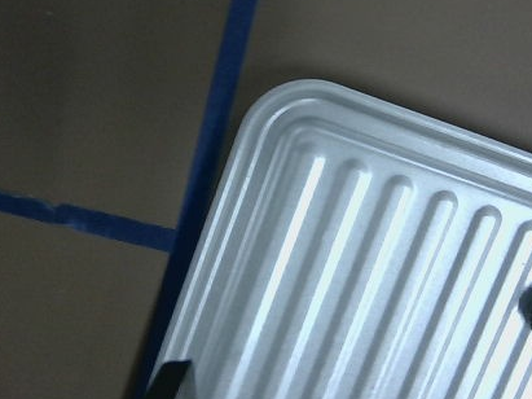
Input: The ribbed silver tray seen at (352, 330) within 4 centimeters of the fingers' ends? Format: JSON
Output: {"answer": false}
